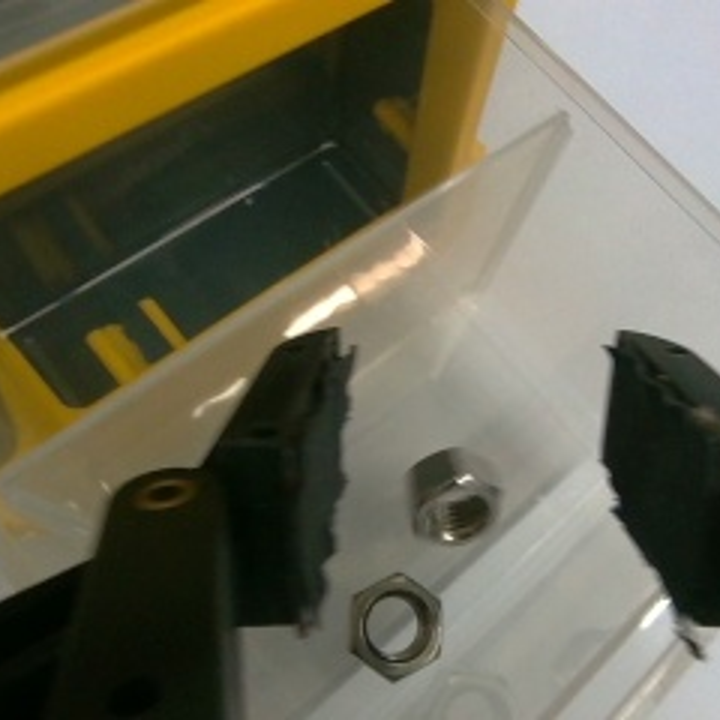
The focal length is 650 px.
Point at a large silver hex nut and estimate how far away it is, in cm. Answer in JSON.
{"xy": [400, 664], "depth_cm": 13.7}
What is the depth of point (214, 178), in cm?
18.3
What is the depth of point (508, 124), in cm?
13.8
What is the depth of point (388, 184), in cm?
19.2
